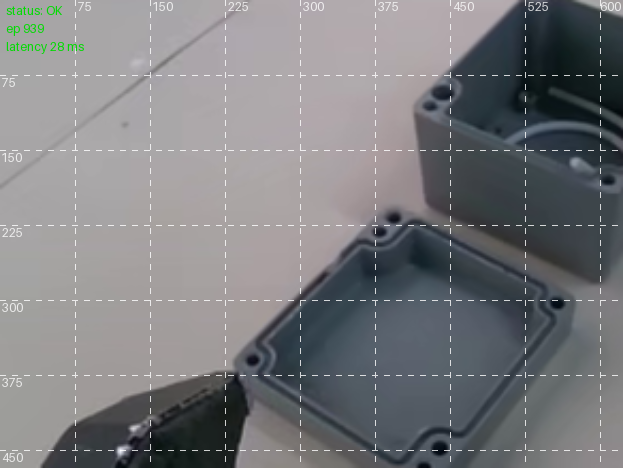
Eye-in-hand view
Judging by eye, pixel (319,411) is 24.3 cm from the camera.
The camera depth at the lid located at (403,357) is 26.4 cm.
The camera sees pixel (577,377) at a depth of 25.2 cm.
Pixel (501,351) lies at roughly 26.0 cm from the camera.
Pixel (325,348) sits 27.1 cm from the camera.
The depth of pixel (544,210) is 26.9 cm.
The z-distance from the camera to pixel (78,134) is 37.0 cm.
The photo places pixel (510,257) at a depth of 28.9 cm.
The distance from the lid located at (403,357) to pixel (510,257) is 5.4 cm.
